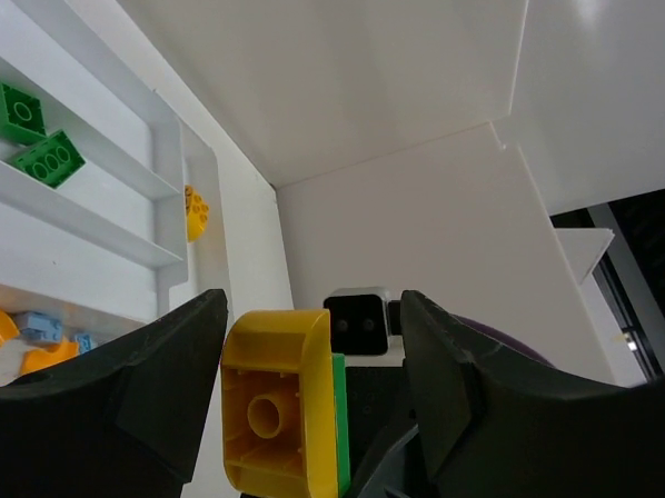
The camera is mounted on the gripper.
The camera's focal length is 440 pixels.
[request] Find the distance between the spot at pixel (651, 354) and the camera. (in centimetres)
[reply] Close to 328.5 centimetres.
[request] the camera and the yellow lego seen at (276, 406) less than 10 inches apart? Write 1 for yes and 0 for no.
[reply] 1
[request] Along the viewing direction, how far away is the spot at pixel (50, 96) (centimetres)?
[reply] Roughly 32.3 centimetres from the viewpoint.
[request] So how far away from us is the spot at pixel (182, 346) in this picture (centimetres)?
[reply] 10.7 centimetres, roughly.
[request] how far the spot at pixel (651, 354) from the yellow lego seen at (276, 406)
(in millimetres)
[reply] It's about 4081 millimetres.
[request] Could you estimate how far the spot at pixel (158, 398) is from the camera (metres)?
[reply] 0.092 metres.
